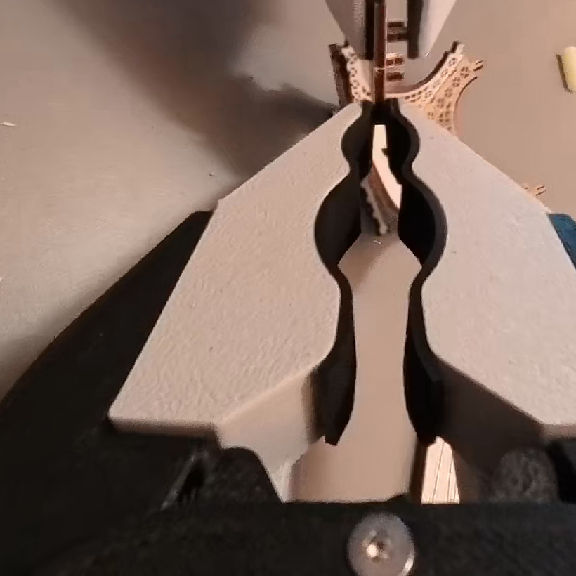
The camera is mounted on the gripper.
From the viewpoint of this photo, the surface at (270, 388) is 7.3 cm away.
Measured from the camera, the surface at (350, 81) is 15.8 cm away.
Checking the surface at (485, 315) against the surface at (531, 135), the farther from the camera turns out to be the surface at (531, 135).
Along the camera's viewing axis, the surface at (76, 147) is 15.0 cm out.
Of the surface at (432, 236) and the surface at (288, 69), the one with the larger depth is the surface at (288, 69).
The segment joining the surface at (350, 81) and the surface at (432, 236) has a length of 8.3 cm.
